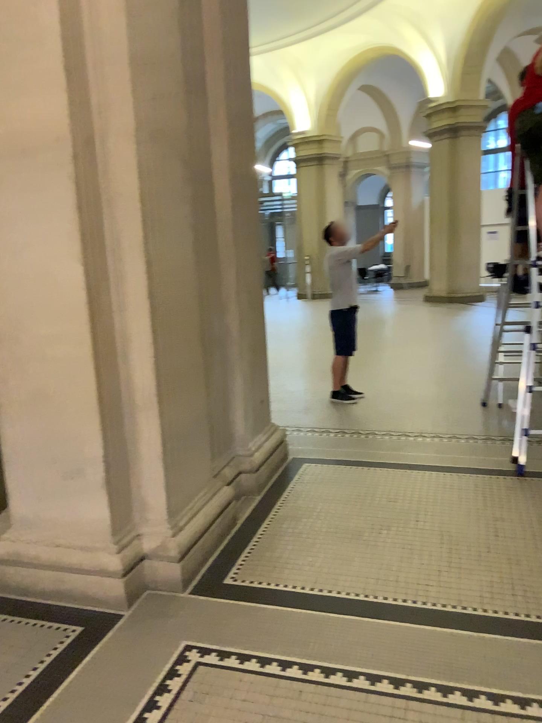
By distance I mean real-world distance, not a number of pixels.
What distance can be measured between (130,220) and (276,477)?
82.5 inches

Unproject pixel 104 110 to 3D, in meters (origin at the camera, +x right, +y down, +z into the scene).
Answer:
(-0.70, -1.04, 2.50)

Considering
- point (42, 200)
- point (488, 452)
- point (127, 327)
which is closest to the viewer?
point (42, 200)

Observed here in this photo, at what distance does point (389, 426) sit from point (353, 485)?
1.19 metres

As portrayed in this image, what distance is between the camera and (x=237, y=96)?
366cm

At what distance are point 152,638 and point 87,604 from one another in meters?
0.41

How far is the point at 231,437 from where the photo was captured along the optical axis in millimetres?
3645

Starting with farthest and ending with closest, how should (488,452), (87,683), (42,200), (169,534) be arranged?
(488,452) > (169,534) > (42,200) > (87,683)

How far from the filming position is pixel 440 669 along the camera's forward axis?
2123 mm

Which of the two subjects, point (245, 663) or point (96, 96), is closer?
point (245, 663)

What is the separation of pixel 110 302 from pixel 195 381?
65 centimetres

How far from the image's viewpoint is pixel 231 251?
362cm

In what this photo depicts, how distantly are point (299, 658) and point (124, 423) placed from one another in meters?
1.20

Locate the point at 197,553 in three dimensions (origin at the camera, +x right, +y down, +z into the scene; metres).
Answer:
(-0.37, 0.95, 2.94)

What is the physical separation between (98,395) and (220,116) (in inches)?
73.4

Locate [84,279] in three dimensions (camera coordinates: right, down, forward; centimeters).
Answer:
(-77, -33, 246)

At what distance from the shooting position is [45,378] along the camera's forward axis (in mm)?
2594

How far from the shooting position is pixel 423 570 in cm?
275

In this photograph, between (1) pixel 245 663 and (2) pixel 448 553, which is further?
(2) pixel 448 553

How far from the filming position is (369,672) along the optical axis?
6.97 feet

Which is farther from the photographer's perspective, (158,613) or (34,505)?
(34,505)

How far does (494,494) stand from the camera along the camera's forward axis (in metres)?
3.53

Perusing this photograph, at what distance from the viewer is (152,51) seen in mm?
2551
